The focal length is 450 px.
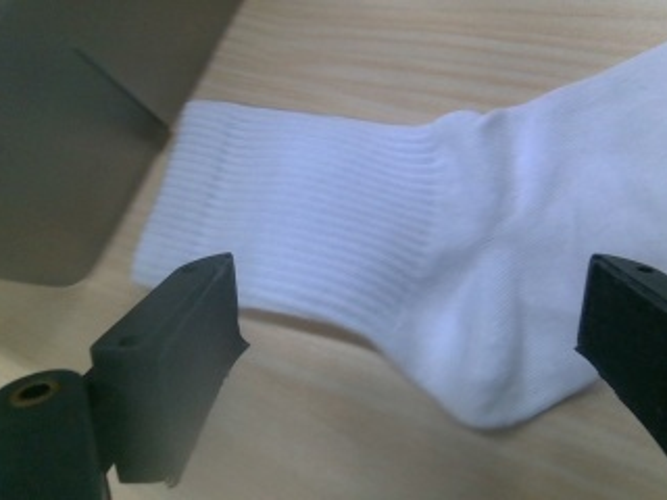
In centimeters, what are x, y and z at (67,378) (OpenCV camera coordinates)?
(-3.8, 1.8, 6.7)

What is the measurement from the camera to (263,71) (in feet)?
0.578

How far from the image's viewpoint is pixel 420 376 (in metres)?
0.131

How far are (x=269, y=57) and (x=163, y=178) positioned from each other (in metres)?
0.062

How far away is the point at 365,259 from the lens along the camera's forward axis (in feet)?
0.475

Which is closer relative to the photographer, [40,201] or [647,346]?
[647,346]

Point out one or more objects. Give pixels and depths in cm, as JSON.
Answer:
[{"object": "sock", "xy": [470, 228], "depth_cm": 13.8}]

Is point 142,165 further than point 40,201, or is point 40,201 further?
point 142,165

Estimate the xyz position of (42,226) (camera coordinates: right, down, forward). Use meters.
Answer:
(-0.090, -0.007, 0.146)

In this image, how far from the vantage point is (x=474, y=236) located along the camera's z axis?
137mm

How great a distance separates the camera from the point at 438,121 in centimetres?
15.0

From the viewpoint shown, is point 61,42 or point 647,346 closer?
point 647,346

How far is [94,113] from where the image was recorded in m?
0.147

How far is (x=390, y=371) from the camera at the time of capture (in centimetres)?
13.3

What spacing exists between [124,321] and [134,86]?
111mm

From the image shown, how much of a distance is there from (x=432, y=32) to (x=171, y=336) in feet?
0.463

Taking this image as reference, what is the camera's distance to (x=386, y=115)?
156mm

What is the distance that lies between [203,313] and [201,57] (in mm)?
134
